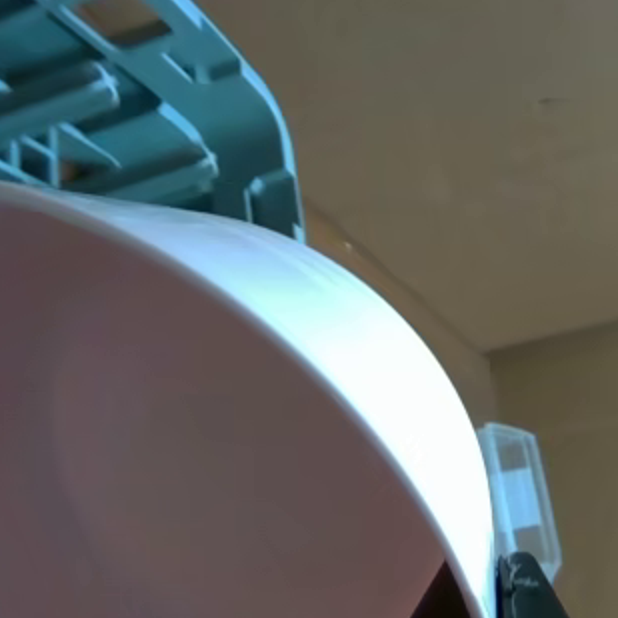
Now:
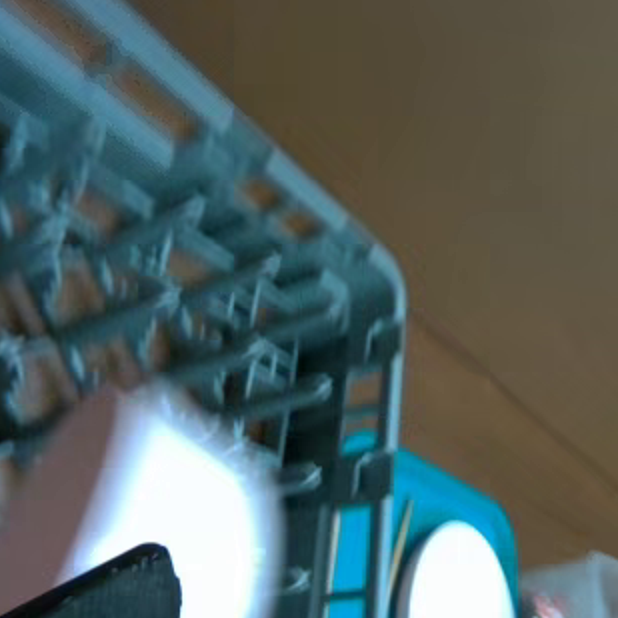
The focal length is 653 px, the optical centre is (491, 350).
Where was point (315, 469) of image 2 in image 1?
hidden
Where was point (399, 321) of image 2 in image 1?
[289, 173]
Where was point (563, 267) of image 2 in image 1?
[458, 96]
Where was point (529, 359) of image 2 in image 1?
[396, 212]
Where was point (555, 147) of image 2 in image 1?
out of view
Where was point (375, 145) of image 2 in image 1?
out of view
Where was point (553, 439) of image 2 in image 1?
[411, 299]
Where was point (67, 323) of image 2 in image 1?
out of view
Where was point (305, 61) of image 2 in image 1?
out of view
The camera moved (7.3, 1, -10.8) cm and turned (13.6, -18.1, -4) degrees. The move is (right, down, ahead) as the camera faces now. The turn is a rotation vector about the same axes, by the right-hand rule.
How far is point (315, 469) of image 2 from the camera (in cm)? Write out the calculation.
In image 1: hidden, so can't triangulate
Estimated depth ~ 40.5 cm
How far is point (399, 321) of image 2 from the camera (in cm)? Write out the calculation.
In image 1: (289, 173)
Lens distortion: small
Without the rotation = (289, 173) rotated by (-13.6, 18.1, 4) degrees = (512, 332)
Shift in x = 512 - 399 = 113 px
Pixels from centre = 512 - 491 = 21 px
Depth = (focal length * move right - pixels from centre * move ahead) / shift = (653 * 7.3 - 21 * (-10.8)) / 113 = (4766.9 - (-226.8)) / 113 = 4993.7 / 113 = 44.2 cm
